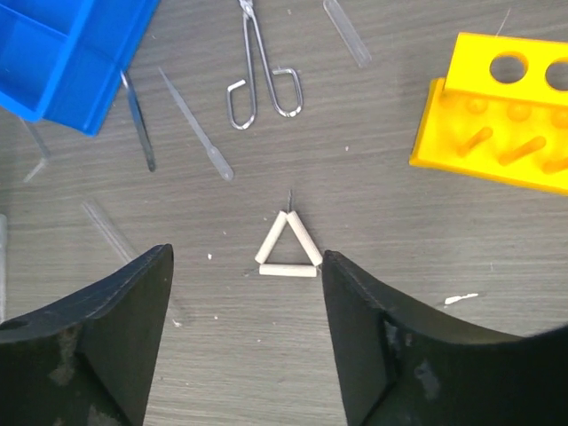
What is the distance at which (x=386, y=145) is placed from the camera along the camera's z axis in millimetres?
362

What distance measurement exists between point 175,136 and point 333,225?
0.194 m

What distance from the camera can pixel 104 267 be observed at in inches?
16.48

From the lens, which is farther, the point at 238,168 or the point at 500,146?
the point at 238,168

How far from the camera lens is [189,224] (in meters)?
0.399

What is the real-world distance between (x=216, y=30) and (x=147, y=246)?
0.243 meters

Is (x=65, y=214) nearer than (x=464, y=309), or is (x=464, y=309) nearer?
(x=464, y=309)

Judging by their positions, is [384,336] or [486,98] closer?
[384,336]

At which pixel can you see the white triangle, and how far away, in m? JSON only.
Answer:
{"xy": [287, 270], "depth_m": 0.368}

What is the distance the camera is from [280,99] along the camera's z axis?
38.6cm

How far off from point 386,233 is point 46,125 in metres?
0.413

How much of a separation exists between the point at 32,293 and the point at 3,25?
0.334 m

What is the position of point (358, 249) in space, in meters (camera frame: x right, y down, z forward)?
(0.068, 0.034, 0.363)

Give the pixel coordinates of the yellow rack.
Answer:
(530, 133)

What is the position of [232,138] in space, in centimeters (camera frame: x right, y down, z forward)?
(-5.3, -7.7, 39.4)

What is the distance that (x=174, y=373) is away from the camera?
0.394 meters

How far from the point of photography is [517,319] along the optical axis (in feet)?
1.093

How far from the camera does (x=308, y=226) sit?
374 millimetres

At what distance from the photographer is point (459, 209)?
13.66 inches
